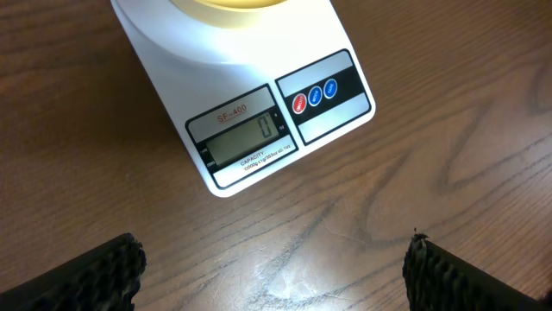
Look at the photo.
Operator: In the hand cam, gripper up or down to aim squarely at the scale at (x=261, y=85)? Use a full sentence.
Robot: To point straight at the scale, the robot's hand shifts in its camera picture up.
Operator: I want to know how far the red button is from the camera. Use a full sentence.
Robot: Relative to the camera, the red button sits at a depth of 216 millimeters.
Operator: Does the extended centerline of the gripper come within 10 millimeters of the display?
Robot: No.
Operator: What is the forward (approach-axis) distance from the jaw tips to the display? Use a full sentence.
Robot: To be level with the display, the gripper must still advance 119 millimeters.
Operator: Compute the x-y correction (gripper frame, no approach) needed to point the gripper at the red button. Use a full sentence.
Robot: The end effector points straight at the red button after shifting 17 millimeters to the right and 15 millimeters up.
Operator: gripper has to go right for the scale?
Robot: No.
Operator: After going 210 millimeters forward, am I still short of the scale?
Robot: No.
